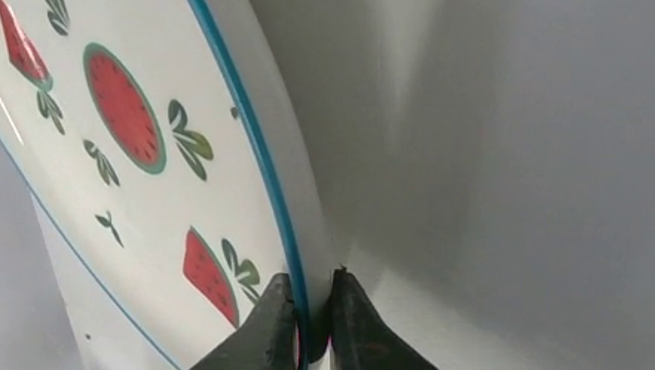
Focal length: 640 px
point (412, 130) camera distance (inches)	5.0
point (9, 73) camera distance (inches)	9.3
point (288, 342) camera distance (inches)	4.0
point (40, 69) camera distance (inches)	8.3
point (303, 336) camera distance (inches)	5.1
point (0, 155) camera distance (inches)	14.3
